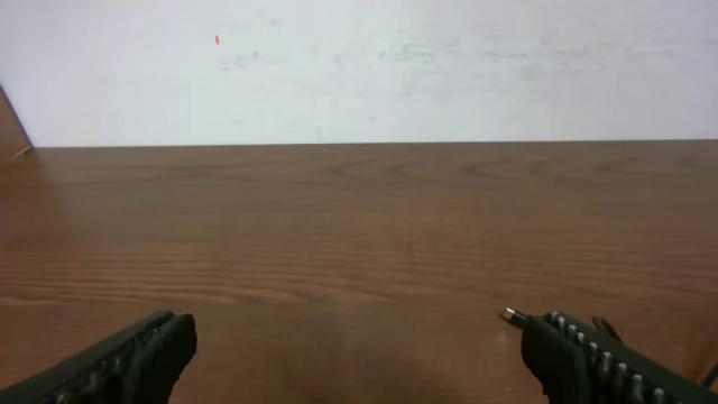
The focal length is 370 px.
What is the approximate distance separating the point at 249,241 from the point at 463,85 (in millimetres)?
401

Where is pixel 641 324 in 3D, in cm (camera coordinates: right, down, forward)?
(22.9, 10.0, 29.6)

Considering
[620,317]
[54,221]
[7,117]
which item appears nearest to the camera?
[620,317]

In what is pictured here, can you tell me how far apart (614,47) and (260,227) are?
0.574 meters

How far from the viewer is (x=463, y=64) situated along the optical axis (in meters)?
0.554

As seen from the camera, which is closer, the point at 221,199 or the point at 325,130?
the point at 221,199

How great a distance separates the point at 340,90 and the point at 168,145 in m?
0.309

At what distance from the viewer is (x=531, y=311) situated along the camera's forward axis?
0.309 metres

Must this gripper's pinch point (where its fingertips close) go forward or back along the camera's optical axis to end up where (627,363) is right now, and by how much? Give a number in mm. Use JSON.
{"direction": "back", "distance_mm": 28}

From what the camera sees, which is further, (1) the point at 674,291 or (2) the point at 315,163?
(2) the point at 315,163

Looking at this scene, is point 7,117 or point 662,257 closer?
point 662,257

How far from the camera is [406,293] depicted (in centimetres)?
33.0

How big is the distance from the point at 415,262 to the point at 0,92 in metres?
0.687

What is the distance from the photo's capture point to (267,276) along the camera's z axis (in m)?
0.348

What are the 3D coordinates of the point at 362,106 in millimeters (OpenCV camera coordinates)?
(2, -155, 586)

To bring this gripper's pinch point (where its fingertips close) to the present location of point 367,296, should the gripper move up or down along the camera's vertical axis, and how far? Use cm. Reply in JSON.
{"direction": "down", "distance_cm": 5.1}

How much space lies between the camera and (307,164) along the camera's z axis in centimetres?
55.3

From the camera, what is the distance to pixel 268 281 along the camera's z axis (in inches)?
13.52

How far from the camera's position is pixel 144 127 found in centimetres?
60.1

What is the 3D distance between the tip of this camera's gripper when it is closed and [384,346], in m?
0.204

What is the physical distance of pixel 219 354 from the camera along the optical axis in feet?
0.910

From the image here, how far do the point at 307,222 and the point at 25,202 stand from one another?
37.5cm

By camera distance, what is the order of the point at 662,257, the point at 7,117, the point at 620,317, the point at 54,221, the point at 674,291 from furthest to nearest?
the point at 7,117 > the point at 54,221 > the point at 662,257 > the point at 674,291 > the point at 620,317

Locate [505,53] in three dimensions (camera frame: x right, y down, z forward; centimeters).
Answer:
(21.6, -22.4, 54.6)

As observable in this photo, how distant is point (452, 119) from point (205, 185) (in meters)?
0.393

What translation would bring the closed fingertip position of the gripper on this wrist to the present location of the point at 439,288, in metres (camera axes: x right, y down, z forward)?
(0.072, 0.045, 0.238)

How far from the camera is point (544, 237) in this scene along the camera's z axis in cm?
39.6
